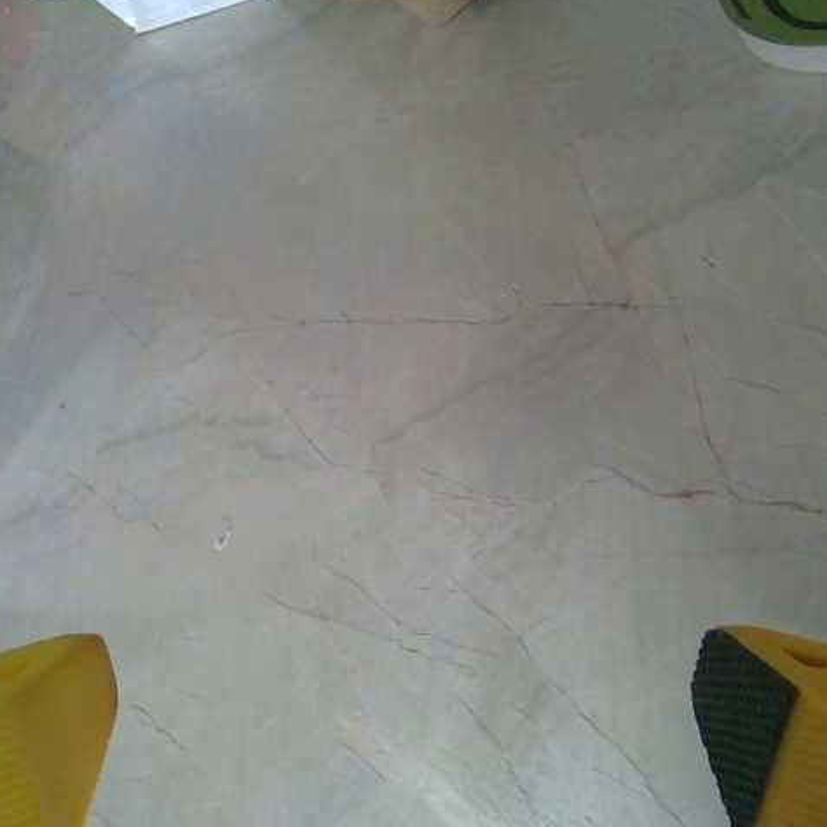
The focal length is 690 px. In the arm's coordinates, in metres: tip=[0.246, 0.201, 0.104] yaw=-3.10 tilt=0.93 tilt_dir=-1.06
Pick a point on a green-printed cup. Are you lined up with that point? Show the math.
Green-printed cup: at (819, 32)
Where the gripper would land if lowered vertically: (603, 659)
Offset right in the image ≈ 0.072 m
Offset up in the image ≈ 0.137 m
Image right, in the arm's axes = (cos(yaw), sin(yaw)) = (cos(-3.10), sin(-3.10)) = (-0.999, -0.042)
Image up, in the arm's axes = (-sin(yaw), cos(yaw)) = (0.042, -0.999)
Move = offset right · image right + offset up · image up = 0.072 · (-0.999, -0.042) + 0.137 · (0.042, -0.999) = (-0.066, -0.140) m
Goal = tip + move = (0.246, 0.201) + (-0.066, -0.140) = (0.180, 0.061) m
Distance to move = √((-0.066)² + (-0.140)²) = 0.155 m
Lined up (within 0.02 m)? 0.155 ≥ 0.02, so no
